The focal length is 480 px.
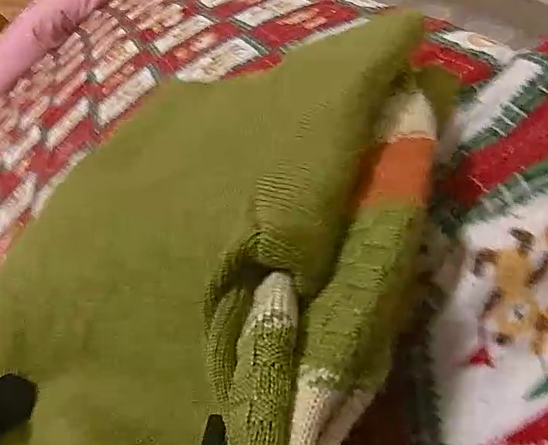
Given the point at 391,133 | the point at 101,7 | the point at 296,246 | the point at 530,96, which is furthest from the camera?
the point at 101,7

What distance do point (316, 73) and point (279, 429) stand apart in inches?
6.02

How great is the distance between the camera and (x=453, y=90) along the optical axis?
0.241 metres

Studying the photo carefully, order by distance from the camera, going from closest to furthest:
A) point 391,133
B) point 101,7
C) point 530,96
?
point 391,133 < point 530,96 < point 101,7

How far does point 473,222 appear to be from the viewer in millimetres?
163

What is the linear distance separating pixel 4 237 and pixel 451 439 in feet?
1.519

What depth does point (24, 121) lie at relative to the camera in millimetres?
782

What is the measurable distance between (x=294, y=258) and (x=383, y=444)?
0.068m

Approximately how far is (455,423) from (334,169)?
8.8cm

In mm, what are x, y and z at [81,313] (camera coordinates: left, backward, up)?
(78, -179, -35)

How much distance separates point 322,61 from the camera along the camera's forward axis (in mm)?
210

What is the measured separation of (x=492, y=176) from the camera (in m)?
0.177

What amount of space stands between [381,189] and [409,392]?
0.217 feet

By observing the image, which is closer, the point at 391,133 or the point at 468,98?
the point at 391,133

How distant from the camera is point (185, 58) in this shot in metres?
0.496

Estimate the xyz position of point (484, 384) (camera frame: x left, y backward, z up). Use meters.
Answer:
(-0.068, -0.135, -0.049)

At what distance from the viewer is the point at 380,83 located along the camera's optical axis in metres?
0.181

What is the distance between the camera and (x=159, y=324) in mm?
159

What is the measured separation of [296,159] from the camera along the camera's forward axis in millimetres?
152

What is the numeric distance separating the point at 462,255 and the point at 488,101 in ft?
0.348

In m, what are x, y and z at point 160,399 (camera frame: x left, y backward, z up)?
(0.037, -0.142, -0.056)

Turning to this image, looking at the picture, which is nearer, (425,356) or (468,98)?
(425,356)
